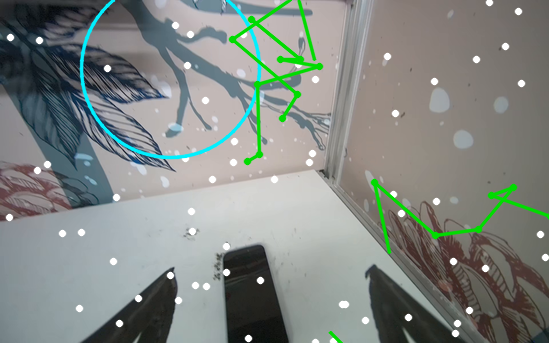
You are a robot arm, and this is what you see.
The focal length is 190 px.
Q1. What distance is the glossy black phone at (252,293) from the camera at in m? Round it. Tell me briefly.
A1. About 0.27 meters.

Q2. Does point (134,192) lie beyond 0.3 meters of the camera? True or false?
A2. true

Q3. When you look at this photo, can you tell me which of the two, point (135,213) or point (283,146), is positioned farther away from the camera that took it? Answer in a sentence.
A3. The more distant is point (283,146).

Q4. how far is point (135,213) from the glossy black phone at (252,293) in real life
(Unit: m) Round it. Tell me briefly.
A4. Roughly 0.32 meters.

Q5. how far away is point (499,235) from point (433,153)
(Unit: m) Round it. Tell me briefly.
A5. Looks like 0.12 meters.

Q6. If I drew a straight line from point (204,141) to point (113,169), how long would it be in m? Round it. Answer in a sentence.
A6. The distance is about 0.21 meters.

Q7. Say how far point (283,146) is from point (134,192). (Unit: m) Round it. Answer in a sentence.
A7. The distance is about 0.39 meters.

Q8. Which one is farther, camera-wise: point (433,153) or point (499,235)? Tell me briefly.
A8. Probably point (433,153).

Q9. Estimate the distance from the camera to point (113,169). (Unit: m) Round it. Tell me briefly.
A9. Somewhere near 0.43 meters.

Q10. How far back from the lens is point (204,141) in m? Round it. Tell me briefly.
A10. Maybe 0.47 meters.

